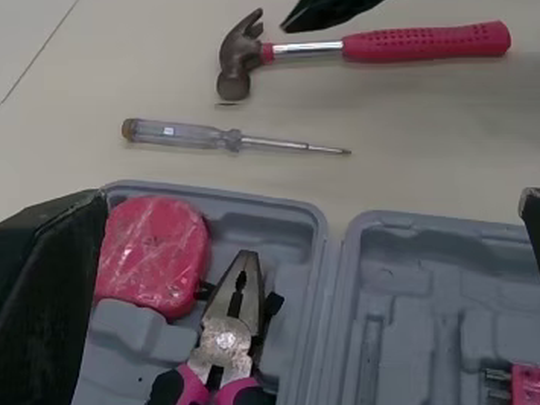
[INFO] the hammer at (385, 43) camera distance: 36.3cm
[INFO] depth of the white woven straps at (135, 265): not found
